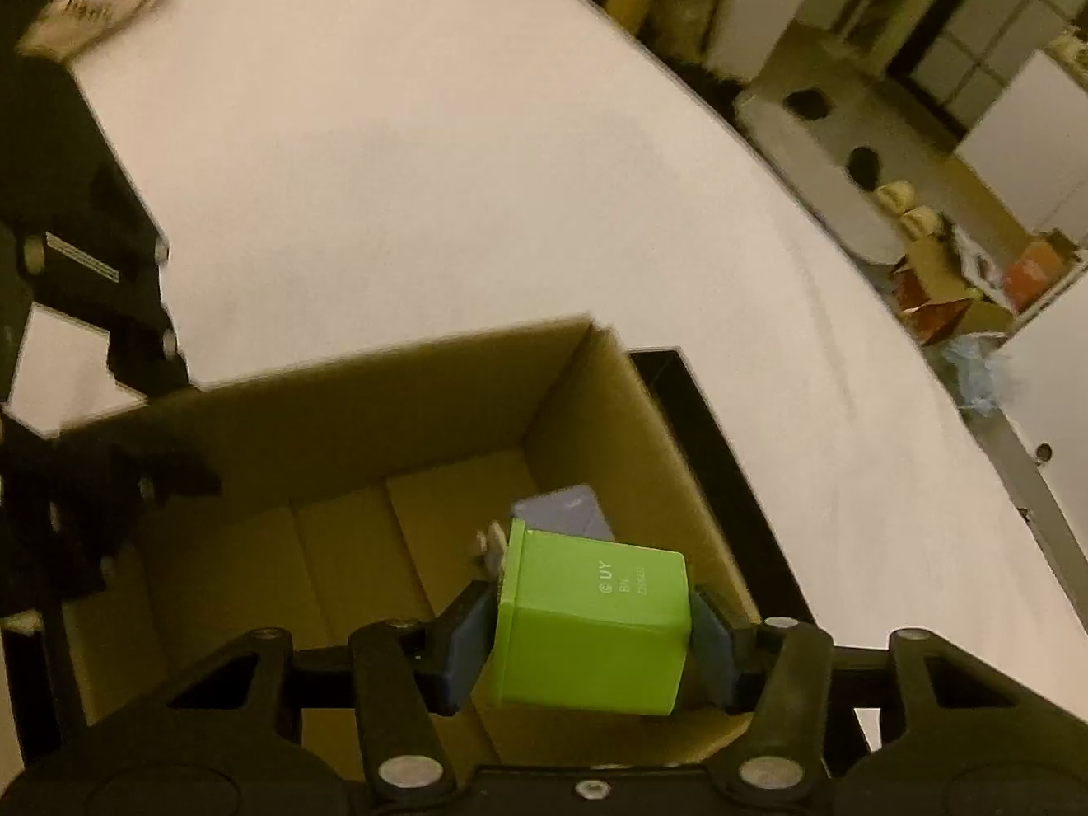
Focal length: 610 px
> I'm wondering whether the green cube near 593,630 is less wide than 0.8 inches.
no
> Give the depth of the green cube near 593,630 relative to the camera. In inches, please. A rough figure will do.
5 inches
